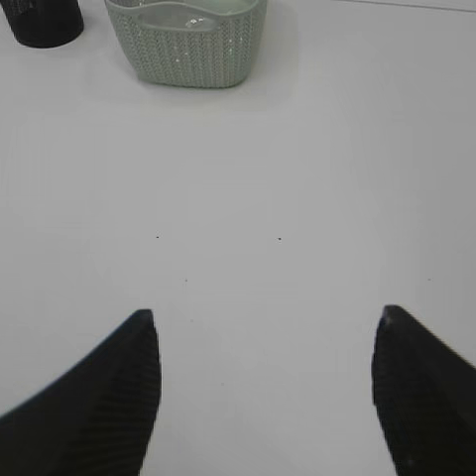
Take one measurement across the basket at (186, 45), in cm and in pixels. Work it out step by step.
Real span ≈ 13.7 cm
Edge pixels: (120, 44), (259, 44)
Apparent span = 259 − 120 = 139 px
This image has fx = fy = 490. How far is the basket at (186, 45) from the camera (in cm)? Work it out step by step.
Depth = focal length × real span / apparent span = 490 × 13.7 / 139 = 48.3 cm
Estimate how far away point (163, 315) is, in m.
0.359
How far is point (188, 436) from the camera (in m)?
0.310
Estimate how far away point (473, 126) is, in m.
0.495
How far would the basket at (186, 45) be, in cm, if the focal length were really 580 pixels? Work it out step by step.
Depth = focal length × real span / apparent span = 580 × 13.7 / 139 = 57.2 cm
